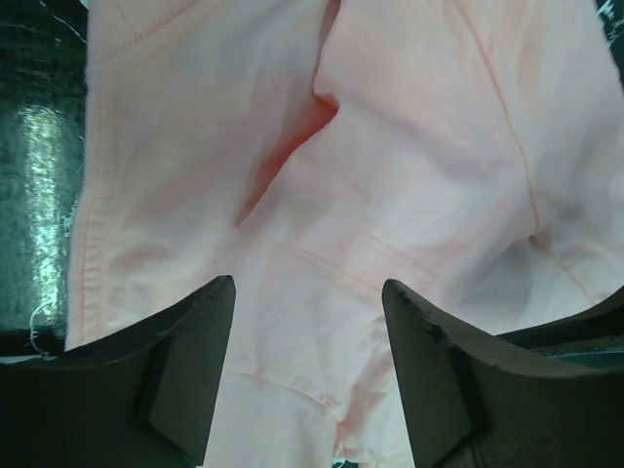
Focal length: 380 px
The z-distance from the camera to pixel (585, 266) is 339 mm.
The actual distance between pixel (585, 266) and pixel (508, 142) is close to 178 mm.
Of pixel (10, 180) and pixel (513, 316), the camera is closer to pixel (10, 180).
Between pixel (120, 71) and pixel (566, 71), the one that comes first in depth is pixel (120, 71).
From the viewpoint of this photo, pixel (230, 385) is 224 mm away.
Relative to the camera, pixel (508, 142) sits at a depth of 241 mm.
